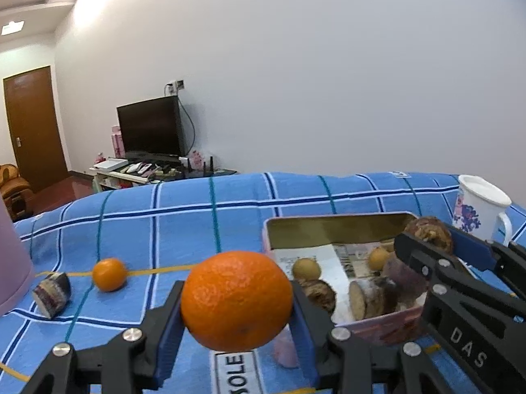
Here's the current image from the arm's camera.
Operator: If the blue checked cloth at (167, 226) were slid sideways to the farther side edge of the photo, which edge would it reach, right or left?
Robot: Right
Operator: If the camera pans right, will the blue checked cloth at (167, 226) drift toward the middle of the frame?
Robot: No
